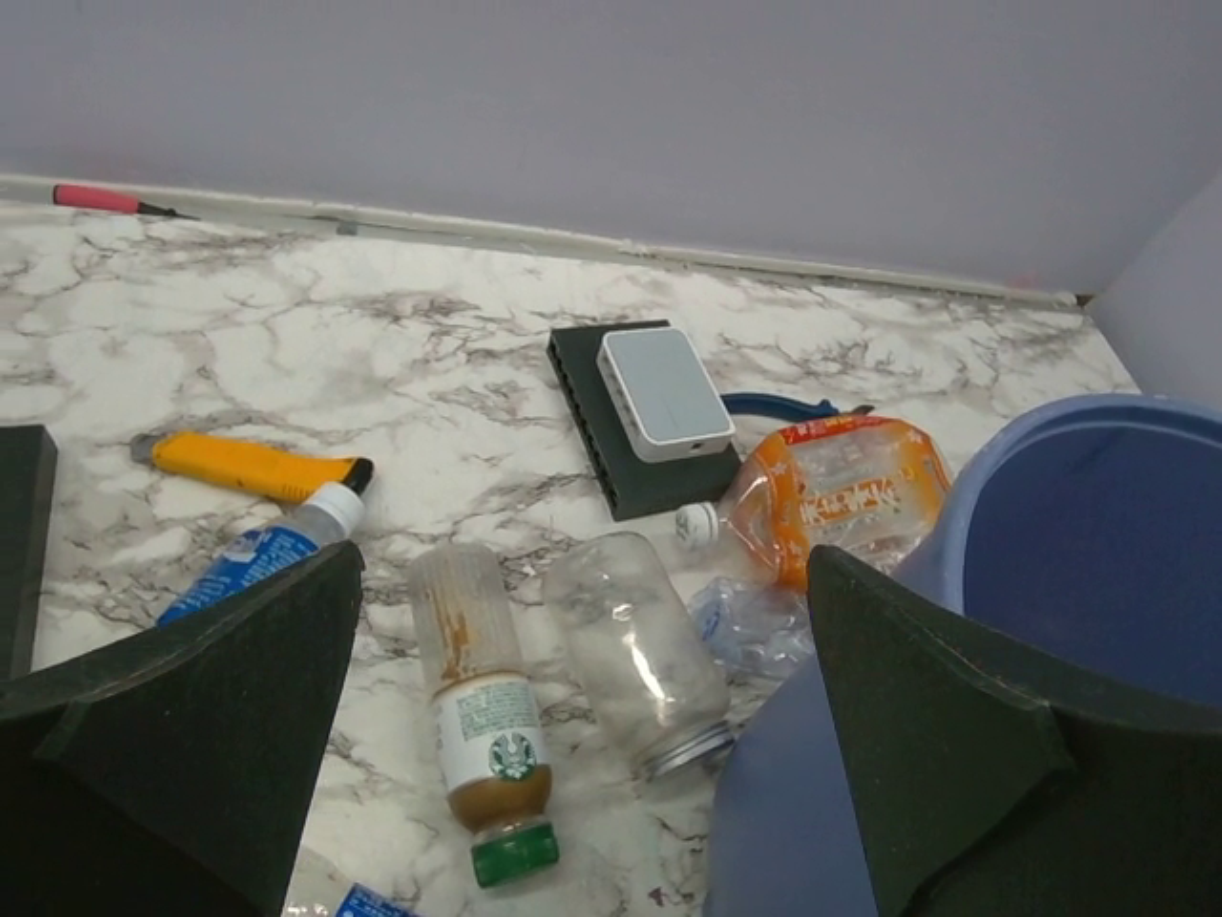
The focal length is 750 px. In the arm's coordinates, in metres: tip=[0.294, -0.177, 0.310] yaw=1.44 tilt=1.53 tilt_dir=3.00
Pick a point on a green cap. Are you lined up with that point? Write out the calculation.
Green cap: at (506, 858)
Where the gripper would land if it went straight down: (455, 851)
Gap right in the image: about 0.021 m
Gap up in the image: about -0.009 m
Image right, in the arm's axes = (cos(yaw), sin(yaw)) = (cos(1.44), sin(1.44)) = (0.130, 0.991)
Image up, in the arm's axes = (-sin(yaw), cos(yaw)) = (-0.991, 0.130)
Move = gap right * image right + gap up * image up = 0.021 * (0.130, 0.991) + (-0.009) * (-0.991, 0.130) = (0.012, 0.020) m
Target = tip + move = (0.294, -0.177) + (0.012, 0.020) = (0.306, -0.157) m
Length of the move = sqrt(0.012^2 + 0.020^2) = 0.023 m
Lined up (within 0.02 m)? 0.023 >= 0.02, so no
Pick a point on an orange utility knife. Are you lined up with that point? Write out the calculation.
Orange utility knife: at (260, 469)
Where the gripper would land if it went straight down: (455, 851)
Gap right in the image: about -0.143 m
Gap up in the image: about 0.198 m
Image right, in the arm's axes = (cos(yaw), sin(yaw)) = (cos(1.44), sin(1.44)) = (0.130, 0.991)
Image up, in the arm's axes = (-sin(yaw), cos(yaw)) = (-0.991, 0.130)
Move = gap right * image right + gap up * image up = -0.143 * (0.130, 0.991) + 0.198 * (-0.991, 0.130) = (-0.215, -0.116) m
Target = tip + move = (0.294, -0.177) + (-0.215, -0.116) = (0.079, -0.293) m
Length of the move = sqrt((-0.215)^2 + (-0.116)^2) = 0.244 m
Lined up (within 0.02 m)? 0.244 >= 0.02, so no
